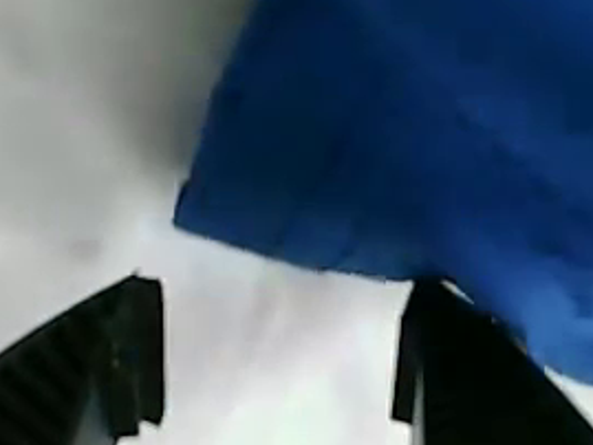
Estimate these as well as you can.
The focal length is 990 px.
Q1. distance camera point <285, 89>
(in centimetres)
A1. The camera is 12.8 centimetres from point <285, 89>.

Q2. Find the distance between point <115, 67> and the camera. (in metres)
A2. Close to 0.121 metres.

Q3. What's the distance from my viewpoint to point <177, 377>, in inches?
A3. Roughly 5.7 inches.

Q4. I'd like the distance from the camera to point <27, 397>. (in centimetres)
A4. I'd estimate 10.7 centimetres.

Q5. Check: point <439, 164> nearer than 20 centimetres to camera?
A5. yes

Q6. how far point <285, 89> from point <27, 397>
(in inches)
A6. approx 2.0 inches

